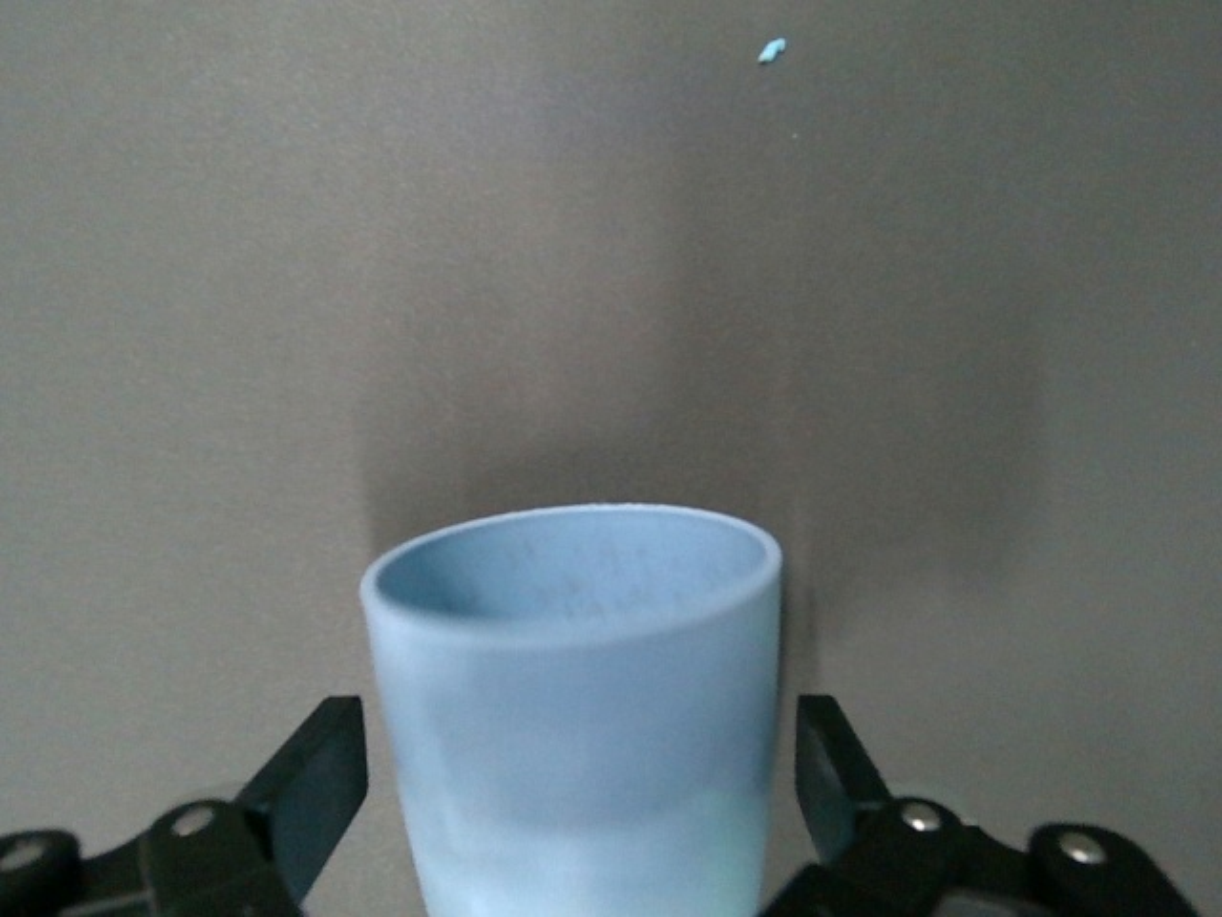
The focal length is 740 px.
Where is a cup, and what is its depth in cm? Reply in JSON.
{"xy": [575, 658], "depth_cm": 12.3}
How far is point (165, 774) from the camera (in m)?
0.18
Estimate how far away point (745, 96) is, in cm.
17.7
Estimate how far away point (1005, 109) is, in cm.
17.7
